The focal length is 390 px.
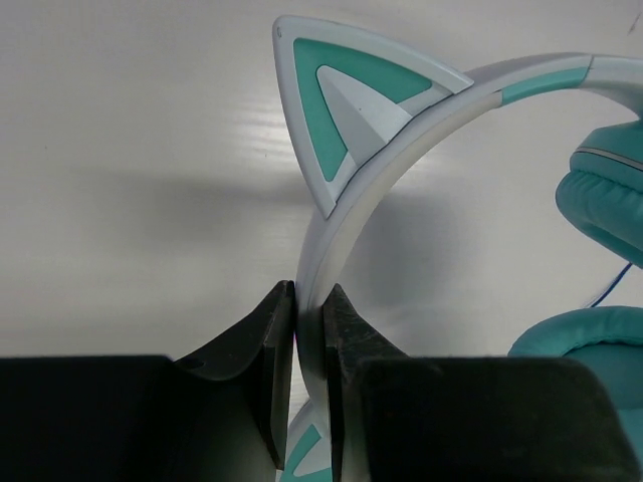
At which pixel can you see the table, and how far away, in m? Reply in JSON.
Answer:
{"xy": [130, 152], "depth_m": 0.206}

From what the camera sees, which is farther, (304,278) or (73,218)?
(73,218)

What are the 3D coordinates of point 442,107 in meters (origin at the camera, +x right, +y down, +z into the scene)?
(0.031, -0.037, 0.104)

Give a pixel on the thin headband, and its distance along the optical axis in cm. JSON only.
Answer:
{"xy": [414, 135], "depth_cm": 10.5}

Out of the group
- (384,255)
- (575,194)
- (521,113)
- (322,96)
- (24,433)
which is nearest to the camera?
(24,433)

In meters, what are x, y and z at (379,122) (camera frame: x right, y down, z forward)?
(0.015, -0.034, 0.105)

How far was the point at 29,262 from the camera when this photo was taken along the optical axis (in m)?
0.196

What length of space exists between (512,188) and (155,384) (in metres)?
0.297

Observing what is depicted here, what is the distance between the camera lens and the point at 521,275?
0.966ft

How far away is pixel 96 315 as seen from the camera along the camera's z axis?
20.7 centimetres

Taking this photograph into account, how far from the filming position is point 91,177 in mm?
201

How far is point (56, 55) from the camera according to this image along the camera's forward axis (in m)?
0.192

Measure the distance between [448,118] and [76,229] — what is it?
0.190 metres

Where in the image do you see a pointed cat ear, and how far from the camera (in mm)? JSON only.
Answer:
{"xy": [348, 94], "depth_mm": 103}

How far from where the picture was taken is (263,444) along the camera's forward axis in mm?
75

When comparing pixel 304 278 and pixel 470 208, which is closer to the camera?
pixel 304 278

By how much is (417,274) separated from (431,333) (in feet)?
0.145

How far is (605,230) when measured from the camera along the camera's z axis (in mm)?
131

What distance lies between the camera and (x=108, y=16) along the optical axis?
197 mm

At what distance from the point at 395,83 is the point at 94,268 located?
18.1 cm
